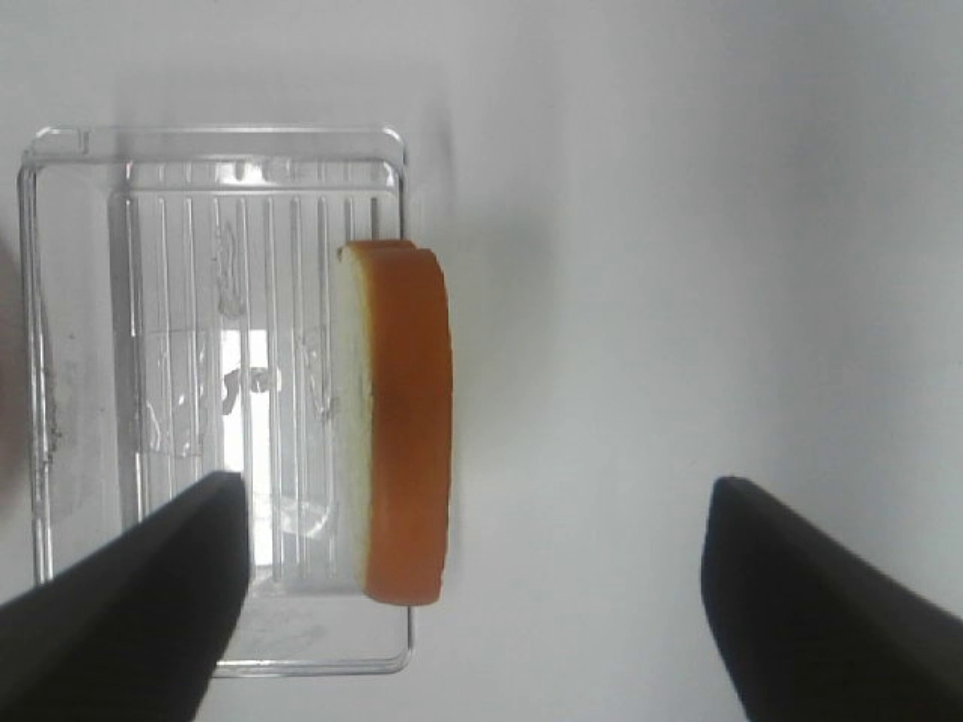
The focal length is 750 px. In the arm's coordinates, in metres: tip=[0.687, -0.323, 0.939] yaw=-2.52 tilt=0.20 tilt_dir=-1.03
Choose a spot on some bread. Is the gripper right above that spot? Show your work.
Bread: at (393, 342)
Going straight down, the gripper lands at: (463, 331)
Gap right in the picture ≈ -0.018 m
Gap up in the picture ≈ 0.021 m
Picture right, in the arm's axes = (cos(yaw), sin(yaw)) = (cos(-2.52), sin(-2.52)) = (-0.813, -0.582)
Picture up, in the arm's axes = (-sin(yaw), cos(yaw)) = (0.582, -0.813)
Move = gap right × picture right + gap up × picture up = -0.018 × (-0.813, -0.582) + 0.021 × (0.582, -0.813) = (0.027, -0.007) m
New position = tip + move = (0.687, -0.323) + (0.027, -0.007) = (0.714, -0.330) m
Distance to move = √(0.027² + (-0.007)²) = 0.028 m
Lined up (within 0.02 m)? 0.028 ≥ 0.02, so no
